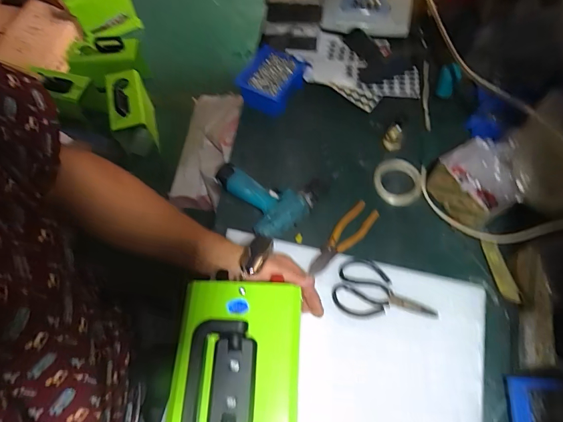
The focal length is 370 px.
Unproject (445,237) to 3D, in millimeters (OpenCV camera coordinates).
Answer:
(332, 53, 757)

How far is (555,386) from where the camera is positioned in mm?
568

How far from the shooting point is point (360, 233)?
0.748 m

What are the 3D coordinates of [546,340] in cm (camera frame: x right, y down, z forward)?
(42.9, 21.0, 60.5)

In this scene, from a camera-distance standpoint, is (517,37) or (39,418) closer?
(39,418)

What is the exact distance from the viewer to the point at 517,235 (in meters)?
0.645

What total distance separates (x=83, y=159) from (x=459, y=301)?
65.3 cm

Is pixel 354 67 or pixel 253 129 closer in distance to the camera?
pixel 253 129

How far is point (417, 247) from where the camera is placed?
2.420 ft

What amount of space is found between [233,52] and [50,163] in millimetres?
1794

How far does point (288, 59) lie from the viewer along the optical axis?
3.092 feet

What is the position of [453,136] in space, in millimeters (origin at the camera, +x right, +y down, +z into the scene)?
(379, -165, 827)

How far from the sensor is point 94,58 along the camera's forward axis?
1615mm

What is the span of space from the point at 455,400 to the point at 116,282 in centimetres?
60.3

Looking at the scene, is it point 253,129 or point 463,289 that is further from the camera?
point 253,129

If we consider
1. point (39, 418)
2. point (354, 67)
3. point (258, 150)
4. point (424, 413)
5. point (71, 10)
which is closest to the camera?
point (39, 418)

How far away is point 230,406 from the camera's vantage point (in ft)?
1.242

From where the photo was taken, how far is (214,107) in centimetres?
156.5

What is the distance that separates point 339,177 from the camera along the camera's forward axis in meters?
0.800

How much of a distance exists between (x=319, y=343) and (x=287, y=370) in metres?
0.289

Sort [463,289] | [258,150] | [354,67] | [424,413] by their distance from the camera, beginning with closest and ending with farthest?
[424,413], [463,289], [258,150], [354,67]

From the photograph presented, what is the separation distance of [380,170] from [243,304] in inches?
19.74

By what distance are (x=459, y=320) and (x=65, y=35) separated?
2001 mm
